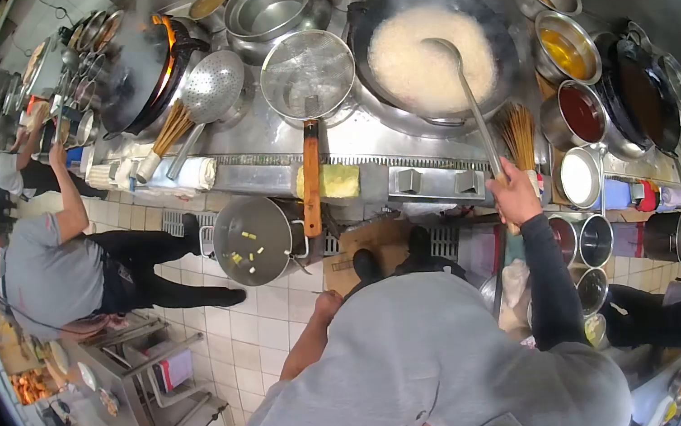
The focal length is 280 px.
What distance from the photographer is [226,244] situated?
39.62 inches

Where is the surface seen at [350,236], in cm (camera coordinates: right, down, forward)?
(5.3, 12.4, 147.7)

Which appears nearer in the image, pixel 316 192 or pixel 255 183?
pixel 316 192

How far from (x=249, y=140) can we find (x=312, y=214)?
1.273 feet

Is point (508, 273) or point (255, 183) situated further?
point (255, 183)

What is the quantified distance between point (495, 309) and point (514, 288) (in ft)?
0.312

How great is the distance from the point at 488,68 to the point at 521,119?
17.4 cm

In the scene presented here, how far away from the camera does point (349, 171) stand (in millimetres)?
685

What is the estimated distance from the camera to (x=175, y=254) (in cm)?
153.5

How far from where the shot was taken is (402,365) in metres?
0.269

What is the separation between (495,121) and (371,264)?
0.950 meters

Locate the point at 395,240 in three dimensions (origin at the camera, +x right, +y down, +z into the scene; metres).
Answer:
(0.280, 0.146, 1.410)

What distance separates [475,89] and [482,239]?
0.790 metres

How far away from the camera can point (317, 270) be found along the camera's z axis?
1478 mm

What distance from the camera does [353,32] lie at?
0.648 m

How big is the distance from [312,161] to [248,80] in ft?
1.495

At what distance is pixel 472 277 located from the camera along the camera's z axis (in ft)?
3.815

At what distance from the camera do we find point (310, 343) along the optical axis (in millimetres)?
545

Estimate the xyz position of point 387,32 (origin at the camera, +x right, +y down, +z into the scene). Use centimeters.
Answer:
(11.6, -48.4, 62.9)

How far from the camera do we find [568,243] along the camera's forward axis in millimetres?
568

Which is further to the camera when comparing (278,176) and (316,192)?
(278,176)
